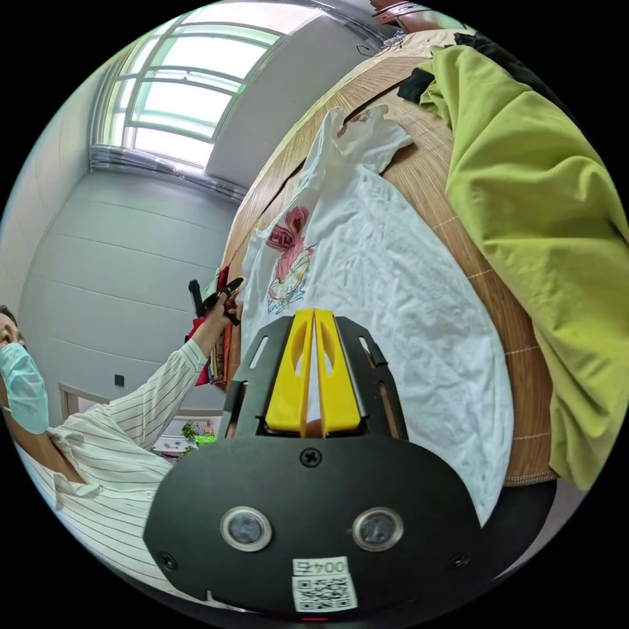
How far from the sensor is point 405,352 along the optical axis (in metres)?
0.158

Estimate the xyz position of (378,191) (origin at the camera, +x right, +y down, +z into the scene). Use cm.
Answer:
(8.8, -18.0, 21.1)

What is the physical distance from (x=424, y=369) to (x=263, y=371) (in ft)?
0.444

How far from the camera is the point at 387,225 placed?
7.57 inches

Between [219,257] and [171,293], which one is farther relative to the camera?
[219,257]

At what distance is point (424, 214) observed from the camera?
16.2 centimetres

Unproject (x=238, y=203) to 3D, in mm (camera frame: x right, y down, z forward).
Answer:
(-1085, -1615, 2104)

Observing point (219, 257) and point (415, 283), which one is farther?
point (219, 257)

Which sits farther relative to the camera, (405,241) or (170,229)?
(170,229)

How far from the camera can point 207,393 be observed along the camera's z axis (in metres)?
1.653

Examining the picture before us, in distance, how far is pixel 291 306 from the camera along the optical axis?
336 millimetres

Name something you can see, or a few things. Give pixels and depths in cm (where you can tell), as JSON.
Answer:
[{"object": "lime-green garment", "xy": [537, 164]}, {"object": "white t-shirt", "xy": [393, 282], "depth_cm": 18.0}]

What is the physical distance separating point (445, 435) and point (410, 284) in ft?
0.466

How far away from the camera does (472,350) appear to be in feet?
0.358

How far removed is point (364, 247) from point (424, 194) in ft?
0.336

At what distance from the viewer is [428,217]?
0.517ft

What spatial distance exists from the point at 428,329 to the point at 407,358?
0.033 m

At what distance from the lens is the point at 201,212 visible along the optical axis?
185.2 cm
